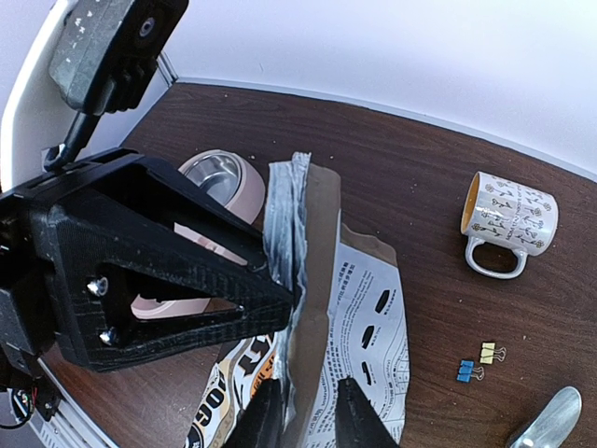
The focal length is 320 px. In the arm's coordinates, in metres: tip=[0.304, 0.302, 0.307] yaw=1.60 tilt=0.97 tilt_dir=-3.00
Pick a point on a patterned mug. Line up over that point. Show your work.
Patterned mug: at (510, 215)
Where the gripper would land: (315, 391)
Error right in the image ≈ 0.219 m
Error up in the image ≈ 0.174 m
Image right, in the arm's axes = (cos(yaw), sin(yaw)) = (cos(1.60), sin(1.60)) = (-0.029, 1.000)
Image up, in the arm's axes = (-sin(yaw), cos(yaw)) = (-1.000, -0.029)
Move = error right · image right + error up · image up = 0.219 · (-0.029, 1.000) + 0.174 · (-1.000, -0.029) = (-0.180, 0.214) m
Goal = tip + move = (0.304, 0.302) + (-0.180, 0.214) = (0.124, 0.516) m
Length of the move = √((-0.180)² + 0.214²) = 0.280 m
Lined up before moving (within 0.02 m)? 0.280 ≥ 0.02, so no
